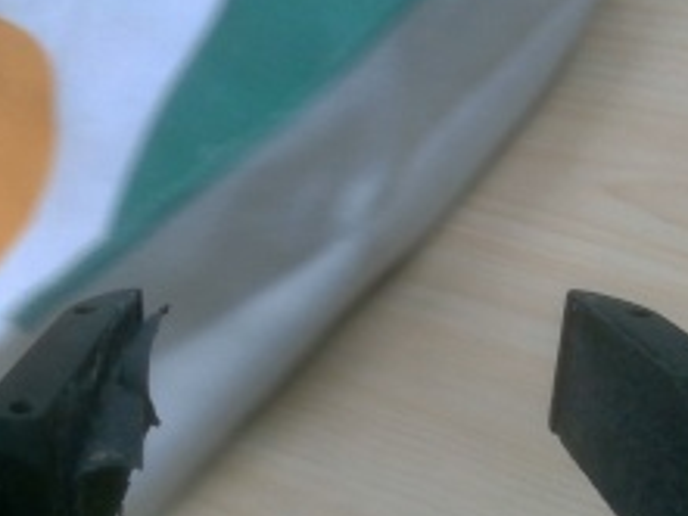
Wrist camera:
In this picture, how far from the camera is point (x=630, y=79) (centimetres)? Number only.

24

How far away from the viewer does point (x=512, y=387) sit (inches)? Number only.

7

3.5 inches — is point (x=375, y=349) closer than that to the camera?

no

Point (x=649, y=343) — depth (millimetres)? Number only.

82

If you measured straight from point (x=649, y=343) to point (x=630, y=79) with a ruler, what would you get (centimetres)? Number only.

18

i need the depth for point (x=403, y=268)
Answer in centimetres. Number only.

19

